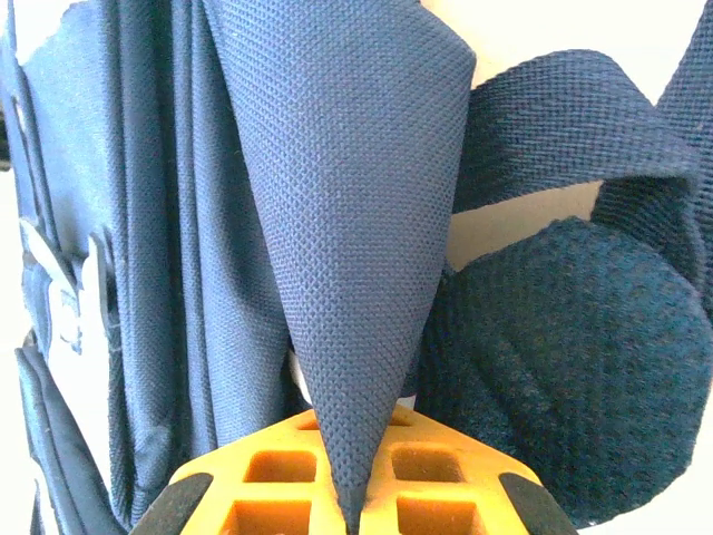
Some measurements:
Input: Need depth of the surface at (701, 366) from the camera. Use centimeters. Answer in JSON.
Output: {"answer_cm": 7.0}
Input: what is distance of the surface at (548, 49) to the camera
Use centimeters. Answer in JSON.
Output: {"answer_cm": 10.5}
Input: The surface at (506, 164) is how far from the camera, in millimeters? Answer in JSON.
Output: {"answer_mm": 77}
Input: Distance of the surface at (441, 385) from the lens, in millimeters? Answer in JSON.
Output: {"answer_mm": 97}
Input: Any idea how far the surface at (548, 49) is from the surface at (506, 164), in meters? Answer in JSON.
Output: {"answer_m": 0.049}
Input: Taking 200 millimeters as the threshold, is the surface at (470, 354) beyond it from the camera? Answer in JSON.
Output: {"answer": false}
